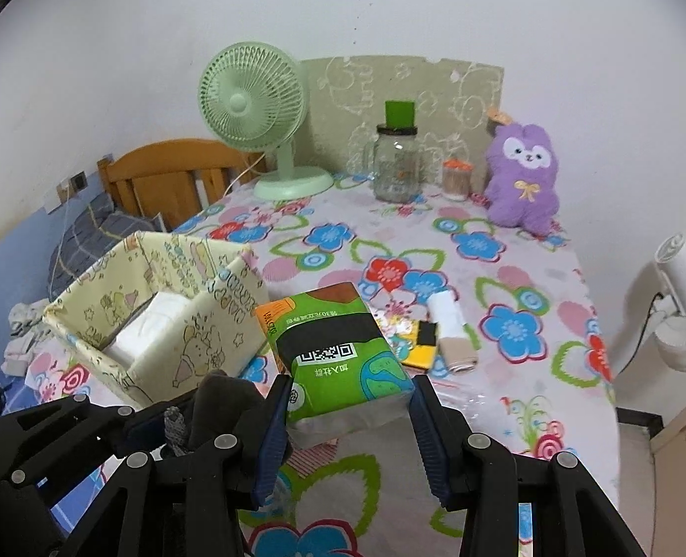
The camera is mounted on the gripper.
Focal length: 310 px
farther object (point (541, 125) | point (157, 137)): point (157, 137)
farther object (point (513, 390) | point (202, 89)): point (202, 89)
farther object (point (593, 220) | point (519, 319)): point (593, 220)
distance from camera to point (304, 533): 149 mm
dist point (541, 125) to point (593, 220): 236 mm
Euclidean point (202, 89)–point (519, 319): 623 mm
